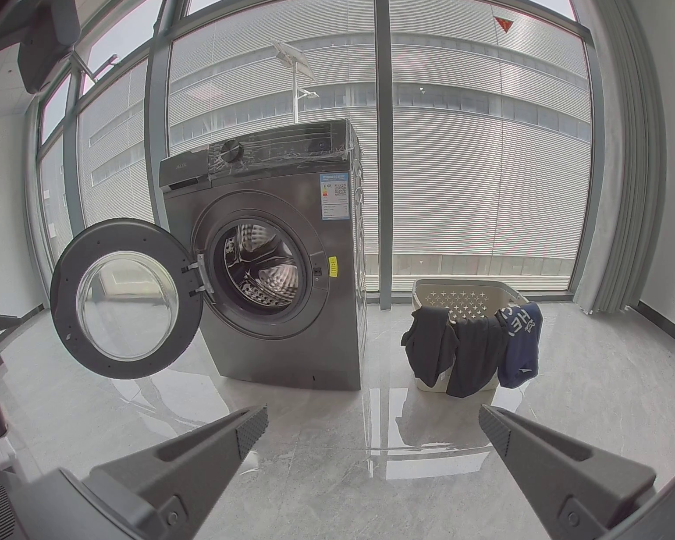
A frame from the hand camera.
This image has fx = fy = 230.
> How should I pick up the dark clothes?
Grip the fabric firmly and lift it slowly so it doesn't snag on the rim.
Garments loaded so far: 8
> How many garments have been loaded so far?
8 garments have been loaded so far.
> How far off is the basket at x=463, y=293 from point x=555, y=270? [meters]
~1.168 m
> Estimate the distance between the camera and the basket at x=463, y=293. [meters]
~0.789 m
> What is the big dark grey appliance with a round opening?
A front-loading washing machine.
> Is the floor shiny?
Yes, the floor is shiny and shows reflections.
